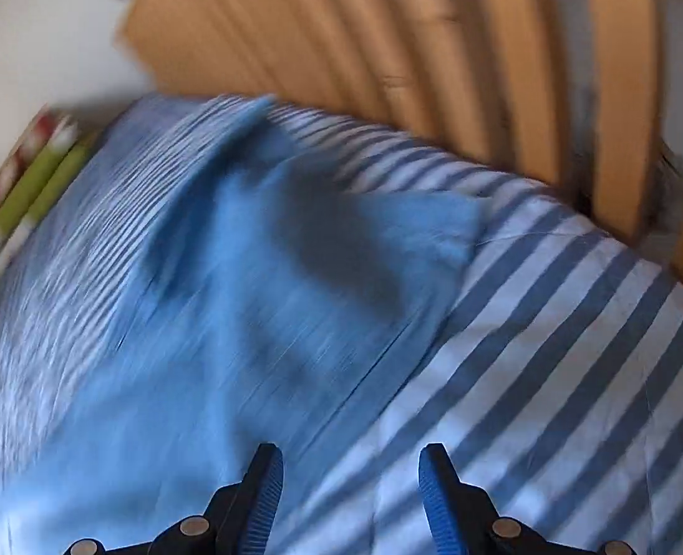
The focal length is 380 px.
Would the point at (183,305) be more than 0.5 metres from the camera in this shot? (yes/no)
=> No
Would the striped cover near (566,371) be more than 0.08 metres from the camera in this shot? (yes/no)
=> Yes
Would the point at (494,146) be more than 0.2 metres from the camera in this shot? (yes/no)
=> Yes
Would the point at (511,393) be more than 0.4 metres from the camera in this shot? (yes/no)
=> No
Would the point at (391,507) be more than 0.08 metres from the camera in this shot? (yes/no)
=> Yes
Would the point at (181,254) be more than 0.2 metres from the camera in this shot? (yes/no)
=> Yes
